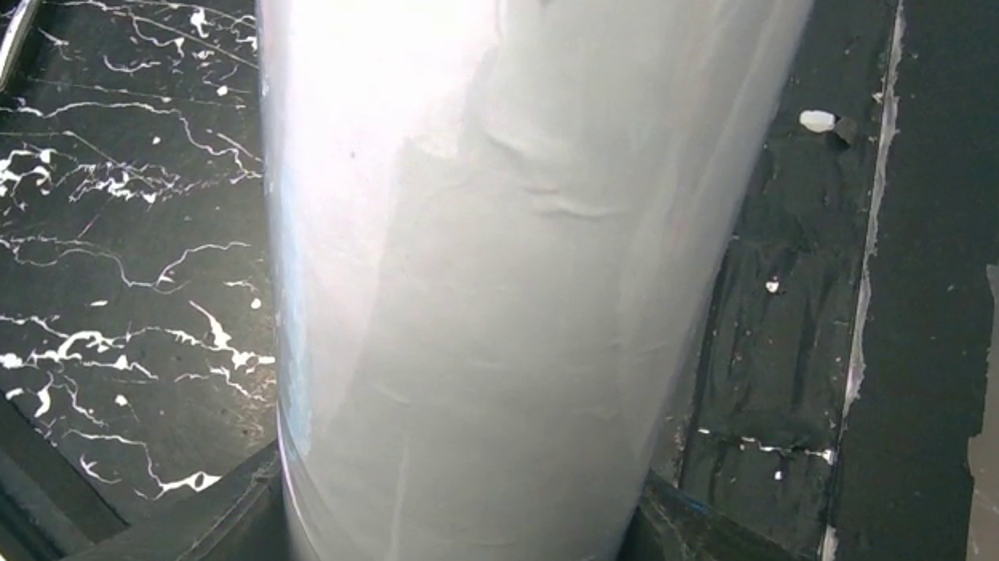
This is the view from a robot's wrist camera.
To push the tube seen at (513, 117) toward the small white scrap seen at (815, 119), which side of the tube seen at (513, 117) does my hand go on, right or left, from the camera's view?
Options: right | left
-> left
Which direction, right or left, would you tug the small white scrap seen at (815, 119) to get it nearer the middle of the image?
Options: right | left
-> left
